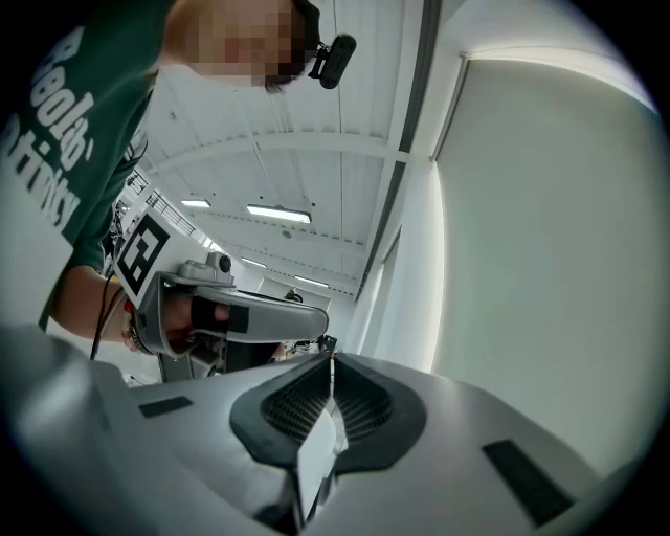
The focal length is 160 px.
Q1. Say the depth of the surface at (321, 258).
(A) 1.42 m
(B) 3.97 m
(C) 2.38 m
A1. B

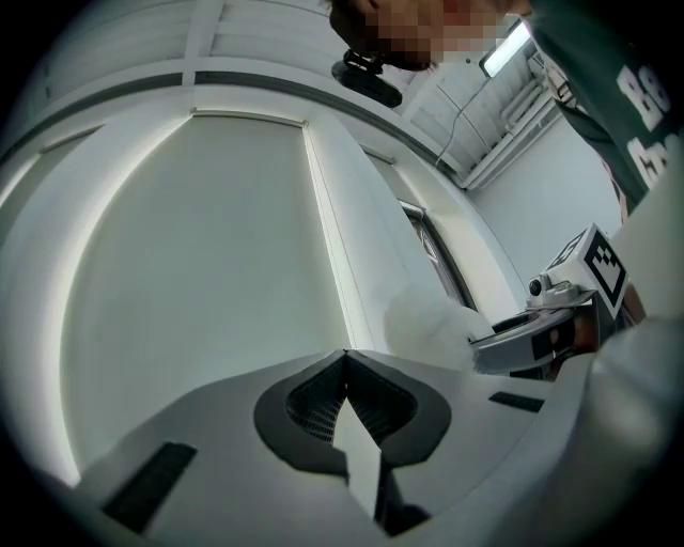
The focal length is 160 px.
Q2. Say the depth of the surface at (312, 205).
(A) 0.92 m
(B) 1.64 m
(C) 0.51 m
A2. C

